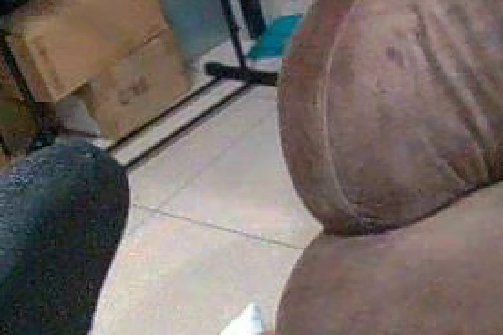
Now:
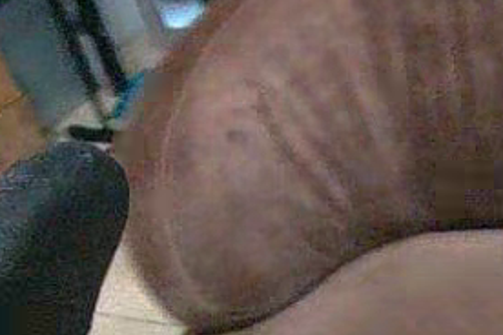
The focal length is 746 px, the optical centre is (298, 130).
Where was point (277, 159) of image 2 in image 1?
[429, 81]
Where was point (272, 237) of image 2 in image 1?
[416, 153]
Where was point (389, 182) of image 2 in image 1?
out of view
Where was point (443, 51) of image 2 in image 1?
out of view
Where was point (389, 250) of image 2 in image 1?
out of view
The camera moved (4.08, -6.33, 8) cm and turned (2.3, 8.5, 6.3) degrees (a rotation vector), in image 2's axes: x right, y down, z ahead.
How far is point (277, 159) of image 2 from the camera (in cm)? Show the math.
In image 1: (429, 81)
Lens distortion: small
Corrected for the turn = (429, 81) rotated by (-2.3, -8.5, -6.3) degrees = (313, 104)
Parallax in y = 104 − 159 = -55 px
Pixels from centre = 104 − 130 = -26 px
Depth = (focal length × move down − pixels from centre × move ahead) ÷ parallax = (746 × (-6.33) − (-26) × 8) ÷ (-55) = (-4722.18 − (-208)) ÷ (-55) = -4514.18 ÷ (-55) = 82.1 cm
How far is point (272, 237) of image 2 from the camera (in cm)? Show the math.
In image 1: (416, 153)
Lens distortion: small
Corrected for the turn = (416, 153) rotated by (-2.3, -8.5, -6.3) degrees = (308, 176)
Parallax in y = 176 − 237 = -61 px
Pixels from centre = 176 − 130 = 46 px
Depth = (focal length × move down − pixels from centre × move ahead) ÷ parallax = (746 × (-6.33) − 46 × 8) ÷ (-61) = (-4722.18 − 368) ÷ (-61) = -5090.18 ÷ (-61) = 83.4 cm
